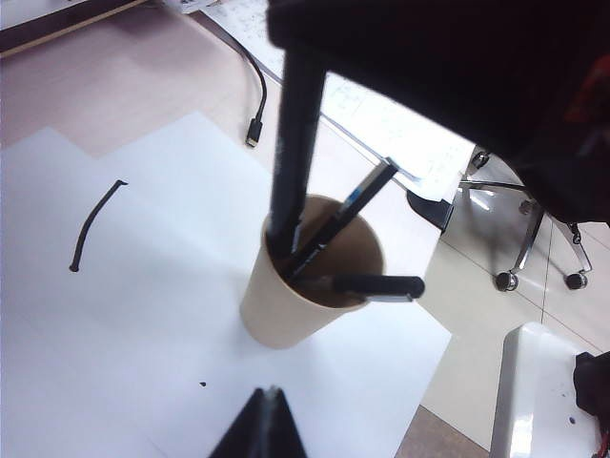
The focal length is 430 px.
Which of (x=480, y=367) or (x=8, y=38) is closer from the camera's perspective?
(x=8, y=38)

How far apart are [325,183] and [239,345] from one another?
0.18 m

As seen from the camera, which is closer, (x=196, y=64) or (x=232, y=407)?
(x=232, y=407)

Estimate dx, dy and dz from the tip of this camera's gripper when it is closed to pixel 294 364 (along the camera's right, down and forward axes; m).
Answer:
(-0.003, 0.055, 0.202)

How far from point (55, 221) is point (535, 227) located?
1.78 meters

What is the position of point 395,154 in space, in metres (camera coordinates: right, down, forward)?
(0.088, -0.082, 0.466)

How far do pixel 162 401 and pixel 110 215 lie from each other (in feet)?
0.43

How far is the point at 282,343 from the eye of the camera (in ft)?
0.94

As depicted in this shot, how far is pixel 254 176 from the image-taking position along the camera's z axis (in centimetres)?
37.3

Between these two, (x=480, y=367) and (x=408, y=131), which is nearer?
(x=408, y=131)

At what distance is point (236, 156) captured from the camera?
1.242ft

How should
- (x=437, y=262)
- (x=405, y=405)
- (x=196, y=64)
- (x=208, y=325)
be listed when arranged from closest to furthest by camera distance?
(x=208, y=325), (x=405, y=405), (x=196, y=64), (x=437, y=262)

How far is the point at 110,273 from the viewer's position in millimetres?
281

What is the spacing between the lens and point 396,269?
38.2 centimetres

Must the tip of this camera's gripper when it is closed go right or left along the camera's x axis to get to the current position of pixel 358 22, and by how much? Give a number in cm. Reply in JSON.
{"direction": "right", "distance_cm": 2.2}

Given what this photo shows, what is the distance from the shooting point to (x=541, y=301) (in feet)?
5.33

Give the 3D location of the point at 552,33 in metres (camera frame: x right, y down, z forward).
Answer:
(0.057, -0.047, 0.104)

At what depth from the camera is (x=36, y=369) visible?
0.24m

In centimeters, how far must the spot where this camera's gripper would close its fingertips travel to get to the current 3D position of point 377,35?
9.8

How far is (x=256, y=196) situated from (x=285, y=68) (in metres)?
0.23

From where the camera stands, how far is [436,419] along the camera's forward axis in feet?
3.84

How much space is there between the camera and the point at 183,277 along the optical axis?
0.982ft

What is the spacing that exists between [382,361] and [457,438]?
1015 mm

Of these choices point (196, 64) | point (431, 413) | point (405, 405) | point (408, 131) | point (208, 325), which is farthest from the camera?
point (431, 413)

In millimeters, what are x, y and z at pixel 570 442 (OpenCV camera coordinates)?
(208, 171, 349)

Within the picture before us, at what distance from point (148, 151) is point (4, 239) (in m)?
0.12

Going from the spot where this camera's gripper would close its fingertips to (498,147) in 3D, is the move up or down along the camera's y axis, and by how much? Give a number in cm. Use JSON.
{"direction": "up", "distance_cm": 6.2}
